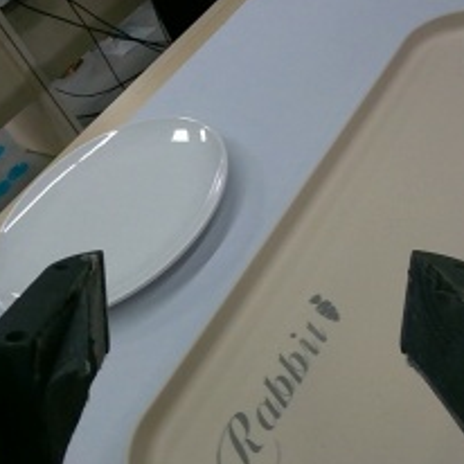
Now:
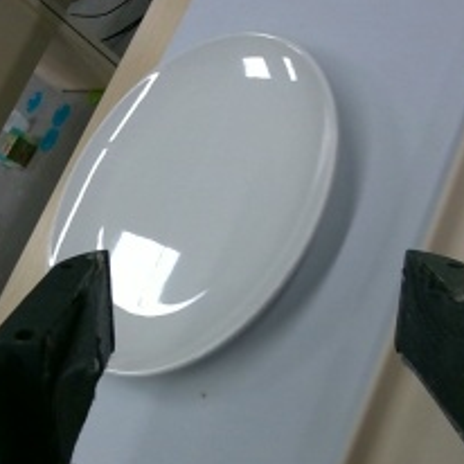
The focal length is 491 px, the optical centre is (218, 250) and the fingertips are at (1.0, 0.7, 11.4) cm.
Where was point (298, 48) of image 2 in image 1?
[210, 126]
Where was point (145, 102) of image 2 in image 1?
[102, 148]
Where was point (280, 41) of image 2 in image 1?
[201, 121]
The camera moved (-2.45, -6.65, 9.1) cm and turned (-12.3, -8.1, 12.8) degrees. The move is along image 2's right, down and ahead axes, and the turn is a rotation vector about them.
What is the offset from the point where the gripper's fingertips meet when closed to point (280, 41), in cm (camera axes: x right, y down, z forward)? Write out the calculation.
Same point in image 1: (201, 121)
Lens distortion: small
Without the rotation = (201, 121) rotated by (12.3, 8.1, -12.8) degrees = (229, 0)
Disparity in x = 229 - 280 = -51 px
Pixels from centre = 229 - 218 = 11 px
Depth = (focal length · move right - pixels from centre · move ahead) / disparity = (491 · (-2.45) - 11 · 9.1) / (-51) = (-1202.95 - 100.1) / (-51) = -1303.05 / (-51) = 25.6 cm
Right of the camera = (x - centre x) · depth / focal length = (280 - 218) · 25.6 / 491 = 3.2 cm
Down from the camera = (y - centre y) · depth / focal length = (41 - 250) · 25.6 / 491 = -10.9 cm
Offset = (right, down, depth) - fingertips = (3.2, -10.9, 25.6) - (1.0, 0.7, 11.4) = (2.2, -11.6, 14.2) cm
Between the fingers? no
